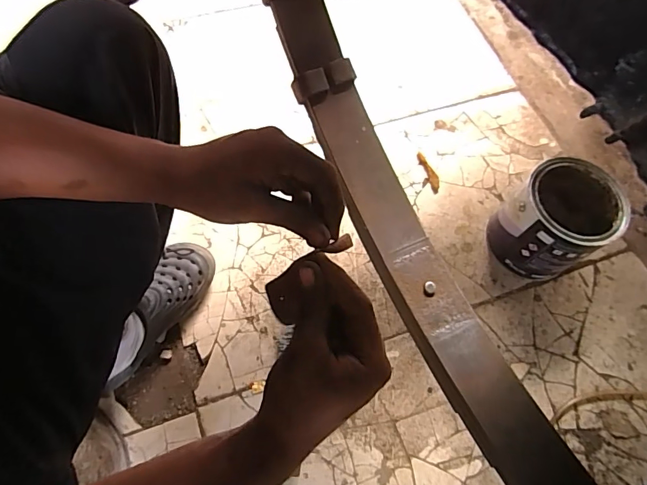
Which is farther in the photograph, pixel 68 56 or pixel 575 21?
pixel 68 56

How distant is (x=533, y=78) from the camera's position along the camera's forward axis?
956 millimetres

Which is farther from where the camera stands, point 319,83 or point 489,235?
point 489,235

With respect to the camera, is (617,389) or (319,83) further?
(617,389)

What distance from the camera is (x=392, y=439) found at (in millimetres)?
636

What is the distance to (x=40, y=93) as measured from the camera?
34.1 centimetres

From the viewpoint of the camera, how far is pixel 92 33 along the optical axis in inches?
13.62

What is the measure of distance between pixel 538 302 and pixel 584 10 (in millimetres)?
640

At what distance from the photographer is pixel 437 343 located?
0.45 metres

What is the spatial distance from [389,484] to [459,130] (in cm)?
65.3

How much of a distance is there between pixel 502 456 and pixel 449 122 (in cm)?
66.4

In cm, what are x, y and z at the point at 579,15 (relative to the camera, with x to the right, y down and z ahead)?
(10.8, -9.6, 18.4)

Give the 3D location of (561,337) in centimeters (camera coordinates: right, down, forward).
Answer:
(39.0, 15.5, 71.4)

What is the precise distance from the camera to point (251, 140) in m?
0.31

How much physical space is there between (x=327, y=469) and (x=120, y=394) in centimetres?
32.0

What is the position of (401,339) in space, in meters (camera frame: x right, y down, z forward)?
(0.126, 0.157, 0.698)

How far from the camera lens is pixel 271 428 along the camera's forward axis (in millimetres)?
290

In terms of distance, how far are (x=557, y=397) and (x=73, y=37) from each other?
0.77 meters

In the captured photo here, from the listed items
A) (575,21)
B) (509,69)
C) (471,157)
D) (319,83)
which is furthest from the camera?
(509,69)

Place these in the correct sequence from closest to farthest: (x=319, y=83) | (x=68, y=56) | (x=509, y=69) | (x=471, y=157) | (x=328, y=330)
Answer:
(x=328, y=330) < (x=68, y=56) < (x=319, y=83) < (x=471, y=157) < (x=509, y=69)

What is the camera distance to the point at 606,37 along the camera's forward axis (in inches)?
7.02

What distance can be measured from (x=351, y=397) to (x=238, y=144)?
19.3 cm

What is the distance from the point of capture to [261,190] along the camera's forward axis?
0.31 meters
